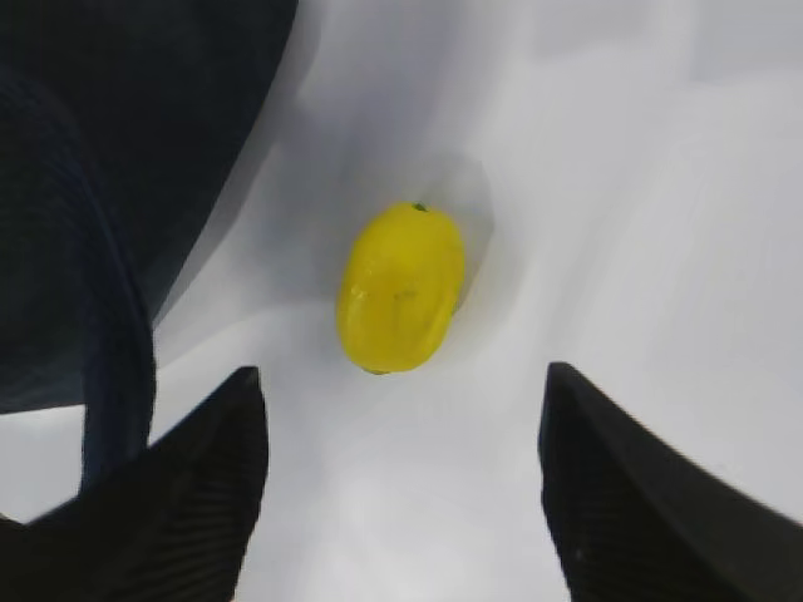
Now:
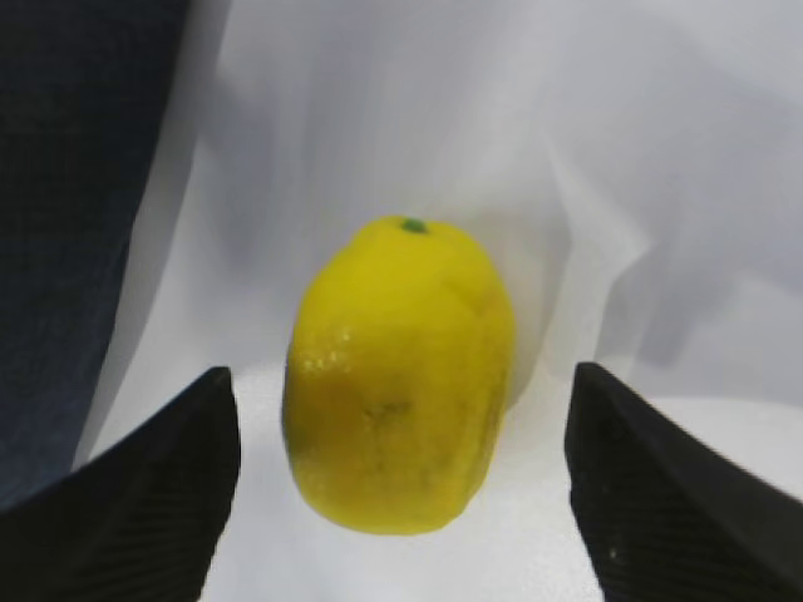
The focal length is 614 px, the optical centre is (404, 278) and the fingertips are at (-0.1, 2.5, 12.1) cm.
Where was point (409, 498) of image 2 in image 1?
[406, 344]
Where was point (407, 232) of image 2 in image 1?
[418, 210]
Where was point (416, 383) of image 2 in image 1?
[420, 283]
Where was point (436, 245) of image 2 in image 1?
[433, 219]
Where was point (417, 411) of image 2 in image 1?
[418, 297]
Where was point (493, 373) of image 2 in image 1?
[456, 283]
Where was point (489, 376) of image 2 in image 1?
[454, 284]
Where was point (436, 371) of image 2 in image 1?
[431, 279]
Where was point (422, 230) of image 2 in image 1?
[425, 210]
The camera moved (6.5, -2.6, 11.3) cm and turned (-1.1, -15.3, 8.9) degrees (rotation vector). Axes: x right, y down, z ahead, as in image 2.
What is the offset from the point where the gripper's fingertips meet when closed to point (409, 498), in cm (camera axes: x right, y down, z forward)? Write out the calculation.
In image 1: (406, 344)
Lens distortion: small
Corrected for the turn = (406, 344) rotated by (1.1, 15.3, -8.9) degrees = (583, 320)
Shift in y = 320 - 498 = -178 px
Pixels from centre = 320 - 278 = 42 px
Depth = (focal length × move down - pixels from centre × move ahead) / shift = (614 × (-2.6) - 42 × 11.3) / (-178) = (-1596.4 - 474.6) / (-178) = -2071 / (-178) = 11.6 cm
Right of the camera = (x - centre x) × depth / focal length = (409 - 404) × 11.6 / 614 = 0.1 cm
Down from the camera = (y - centre y) × depth / focal length = (498 - 278) × 11.6 / 614 = 4.2 cm
From the fingertips = (right, down, depth) - fingertips = (0.1, 4.2, 11.6) - (-0.1, 2.5, 12.1) = (0.2, 1.7, -0.5) cm
Between the fingers? maybe
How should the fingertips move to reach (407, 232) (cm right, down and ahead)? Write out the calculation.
In image 1: (418, 210)
Lens distortion: small
Corrected for the turn = (418, 210) rotated by (1.1, 15.3, -8.9) degrees = (574, 180)
Shift in x = 574 - 407 = 167 px
Pixels from centre = 574 - 404 = 170 px
Depth = (focal length × move right - pixels from centre × move ahead) / shift = (614 × 6.5 - 170 × 11.3) / 167 = (3991 - 1921) / 167 = 2070 / 167 = 12.4 cm
Right of the camera = (x - centre x) × depth / focal length = (407 - 404) × 12.4 / 614 = 0.1 cm
Down from the camera = (y - centre y) × depth / focal length = (232 - 278) × 12.4 / 614 = -0.9 cm
From the fingertips = (right, down, depth) - fingertips = (0.1, -0.9, 12.4) - (-0.1, 2.5, 12.1) = (0.2, -3.4, 0.3) cm
Between the fingers? no
